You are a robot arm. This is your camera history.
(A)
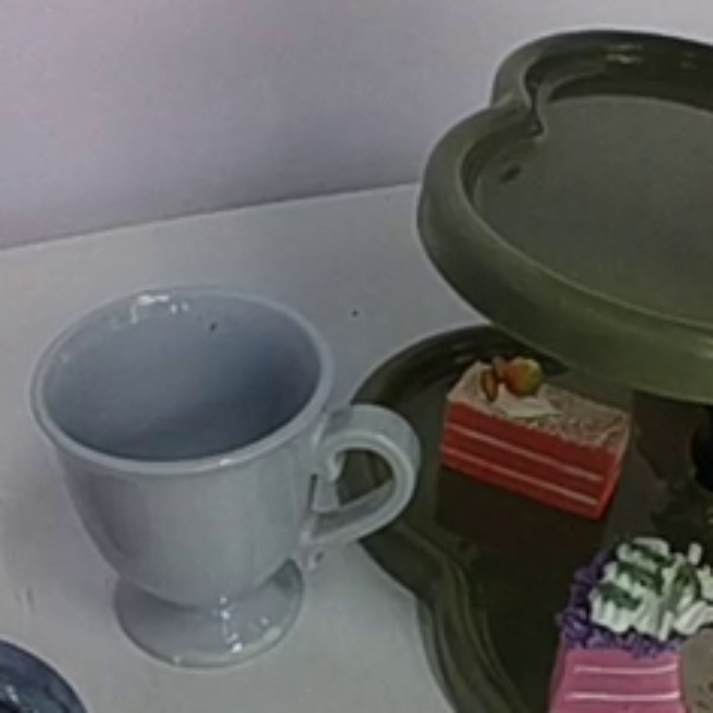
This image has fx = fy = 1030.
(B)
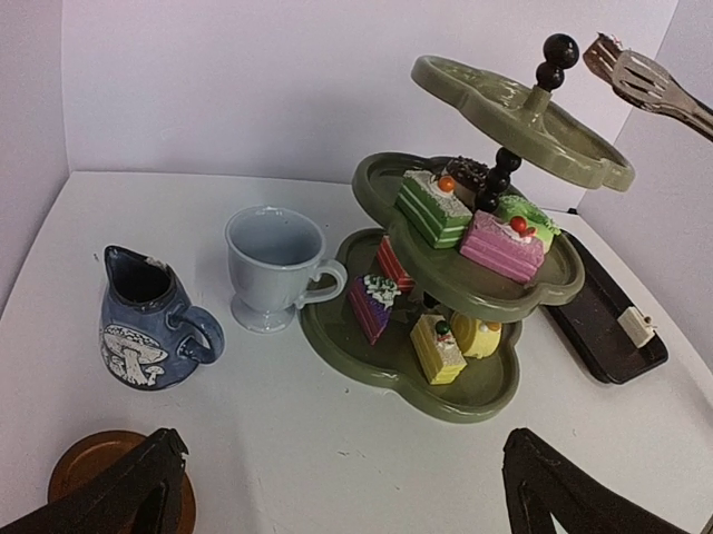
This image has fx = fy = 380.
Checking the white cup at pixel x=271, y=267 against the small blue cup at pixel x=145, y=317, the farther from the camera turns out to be the white cup.
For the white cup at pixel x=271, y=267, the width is 9.1 cm.
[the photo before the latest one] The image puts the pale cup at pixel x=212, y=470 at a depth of 25.4 cm.
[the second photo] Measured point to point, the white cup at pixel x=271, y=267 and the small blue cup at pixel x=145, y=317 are 10.3 cm apart.
